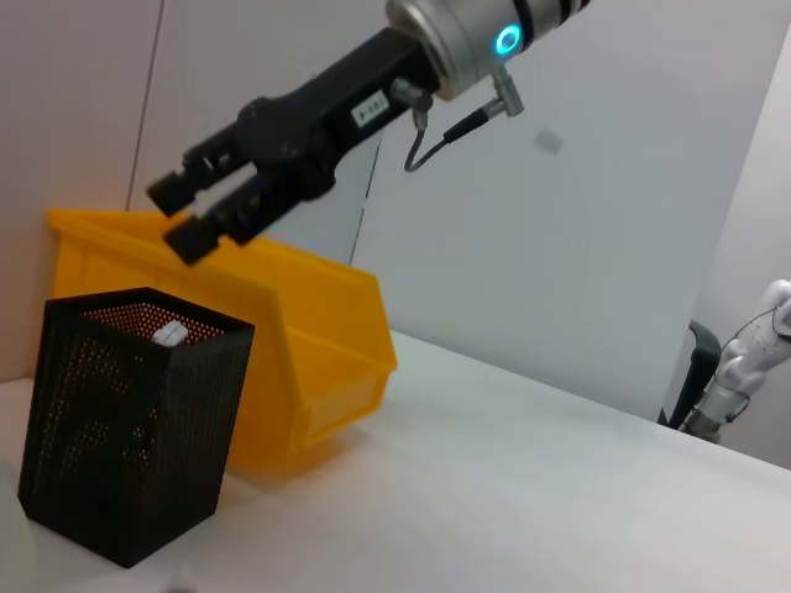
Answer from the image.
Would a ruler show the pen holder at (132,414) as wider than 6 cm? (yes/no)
Yes
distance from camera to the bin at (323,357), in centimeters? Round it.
Approx. 57 cm
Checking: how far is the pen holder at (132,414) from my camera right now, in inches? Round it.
Approx. 13 in
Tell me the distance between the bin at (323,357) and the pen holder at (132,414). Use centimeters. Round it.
Approx. 24 cm
